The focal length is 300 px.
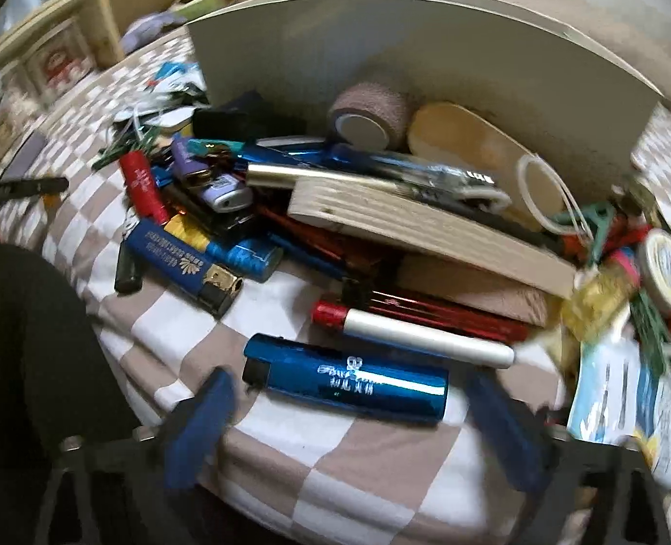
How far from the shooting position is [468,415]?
3.85 inches

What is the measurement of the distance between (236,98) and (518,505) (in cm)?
27.5

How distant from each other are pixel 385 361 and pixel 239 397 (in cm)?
6.2

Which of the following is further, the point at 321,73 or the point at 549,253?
the point at 321,73

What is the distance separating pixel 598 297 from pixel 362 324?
11.1cm

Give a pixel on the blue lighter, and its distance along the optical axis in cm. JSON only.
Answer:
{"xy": [350, 379], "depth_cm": 10.3}

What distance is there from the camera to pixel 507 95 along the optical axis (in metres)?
0.117

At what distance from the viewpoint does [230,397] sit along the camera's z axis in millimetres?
101

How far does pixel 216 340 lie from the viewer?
128mm

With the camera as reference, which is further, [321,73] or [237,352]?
[321,73]

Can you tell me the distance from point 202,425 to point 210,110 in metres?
0.184

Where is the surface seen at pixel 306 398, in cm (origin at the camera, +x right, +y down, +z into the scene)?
(-1.1, 4.8, 10.7)

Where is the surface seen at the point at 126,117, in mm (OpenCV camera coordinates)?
(-206, -153, 211)

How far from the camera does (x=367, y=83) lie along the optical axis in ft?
0.436

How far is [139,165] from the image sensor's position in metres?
0.173

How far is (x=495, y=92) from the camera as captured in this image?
0.119m

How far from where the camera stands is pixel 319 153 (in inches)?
6.16

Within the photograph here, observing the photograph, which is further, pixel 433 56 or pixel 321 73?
pixel 321 73
